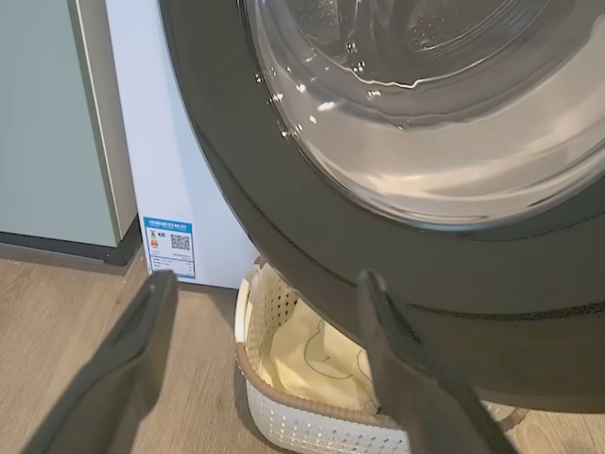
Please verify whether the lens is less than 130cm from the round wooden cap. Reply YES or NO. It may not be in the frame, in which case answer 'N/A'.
N/A

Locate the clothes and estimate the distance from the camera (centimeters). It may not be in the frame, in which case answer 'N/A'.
310,352, 53.0cm

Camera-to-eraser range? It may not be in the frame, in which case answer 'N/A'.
N/A

